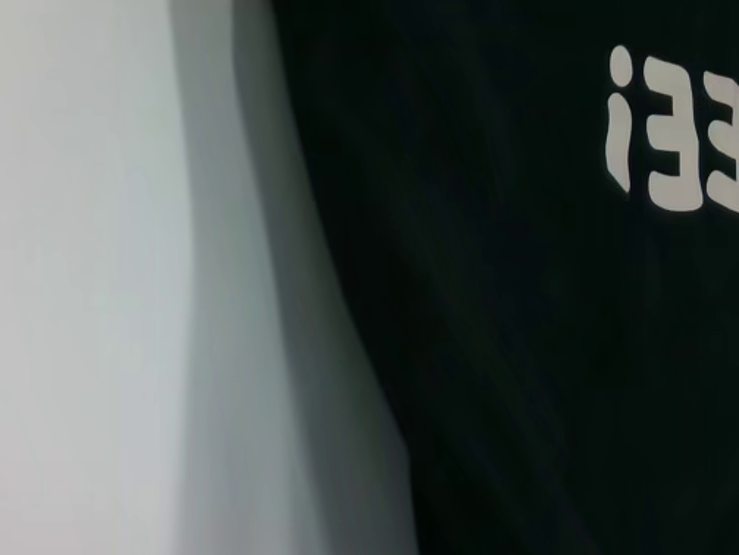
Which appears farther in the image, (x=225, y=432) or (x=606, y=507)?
(x=606, y=507)

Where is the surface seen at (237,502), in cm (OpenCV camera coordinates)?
(-2.7, 4.7, 18.7)

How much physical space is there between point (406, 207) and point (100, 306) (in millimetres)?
73

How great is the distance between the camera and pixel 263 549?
18.8 centimetres

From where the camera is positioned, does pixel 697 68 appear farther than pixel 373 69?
Yes

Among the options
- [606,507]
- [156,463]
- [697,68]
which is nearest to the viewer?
[156,463]

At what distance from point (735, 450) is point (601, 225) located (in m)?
0.094

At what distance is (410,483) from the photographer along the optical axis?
8.43 inches

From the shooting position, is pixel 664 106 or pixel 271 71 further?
pixel 664 106

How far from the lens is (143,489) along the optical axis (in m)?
0.174

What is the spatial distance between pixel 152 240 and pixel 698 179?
20.8 centimetres

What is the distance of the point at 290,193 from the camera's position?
0.213 m

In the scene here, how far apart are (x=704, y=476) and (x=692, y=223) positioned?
0.085 m

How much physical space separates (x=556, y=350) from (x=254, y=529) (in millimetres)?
100

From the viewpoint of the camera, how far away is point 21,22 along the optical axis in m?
0.178

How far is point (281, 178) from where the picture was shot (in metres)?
0.211

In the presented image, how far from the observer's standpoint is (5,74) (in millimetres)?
174

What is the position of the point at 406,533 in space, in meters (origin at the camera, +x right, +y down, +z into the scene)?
(0.009, 0.061, 0.214)

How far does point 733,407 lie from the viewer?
0.996 ft

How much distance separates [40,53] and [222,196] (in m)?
0.046

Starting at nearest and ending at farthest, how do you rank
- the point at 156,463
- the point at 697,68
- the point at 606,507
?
1. the point at 156,463
2. the point at 606,507
3. the point at 697,68

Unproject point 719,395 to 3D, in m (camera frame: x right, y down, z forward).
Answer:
(0.116, 0.039, 0.298)

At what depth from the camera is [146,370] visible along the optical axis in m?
0.180
